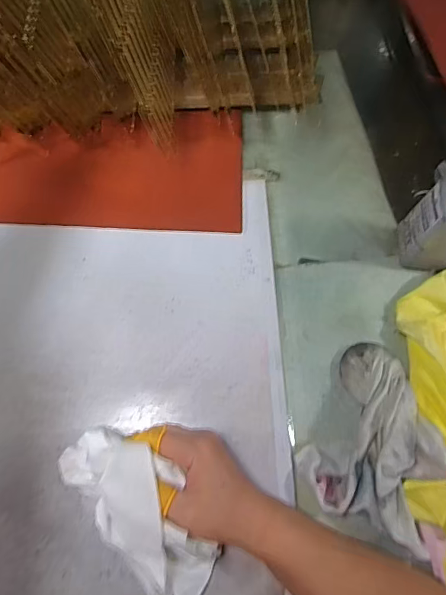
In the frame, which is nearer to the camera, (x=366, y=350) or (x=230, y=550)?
(x=230, y=550)

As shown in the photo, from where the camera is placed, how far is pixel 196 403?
42.5cm

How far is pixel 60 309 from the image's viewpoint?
1.485 feet

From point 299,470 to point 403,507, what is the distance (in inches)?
3.43

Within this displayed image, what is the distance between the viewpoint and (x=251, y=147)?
1.784 feet

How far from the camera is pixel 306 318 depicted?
46.9 cm

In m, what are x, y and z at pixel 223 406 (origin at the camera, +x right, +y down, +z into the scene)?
(0.000, 0.103, 0.425)

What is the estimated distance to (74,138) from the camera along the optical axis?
0.506 metres

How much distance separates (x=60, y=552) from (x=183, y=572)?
0.347 feet

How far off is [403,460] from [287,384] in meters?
0.121

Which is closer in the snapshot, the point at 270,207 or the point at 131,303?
the point at 131,303

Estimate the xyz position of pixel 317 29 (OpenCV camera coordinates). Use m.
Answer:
(0.185, -0.526, 0.779)

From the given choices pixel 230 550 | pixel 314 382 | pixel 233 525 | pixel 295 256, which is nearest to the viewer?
pixel 233 525

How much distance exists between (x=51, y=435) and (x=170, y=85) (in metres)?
0.420

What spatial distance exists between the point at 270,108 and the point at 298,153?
0.080 m

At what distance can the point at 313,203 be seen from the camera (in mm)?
527

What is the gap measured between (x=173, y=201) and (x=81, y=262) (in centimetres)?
12.9

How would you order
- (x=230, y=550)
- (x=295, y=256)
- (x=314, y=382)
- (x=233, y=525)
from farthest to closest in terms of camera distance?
(x=295, y=256) > (x=314, y=382) > (x=230, y=550) > (x=233, y=525)

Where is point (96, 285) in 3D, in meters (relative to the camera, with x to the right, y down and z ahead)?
(-0.137, -0.014, 0.461)

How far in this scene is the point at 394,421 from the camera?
37.8 cm

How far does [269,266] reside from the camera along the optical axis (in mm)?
478

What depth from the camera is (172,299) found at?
18.09 inches
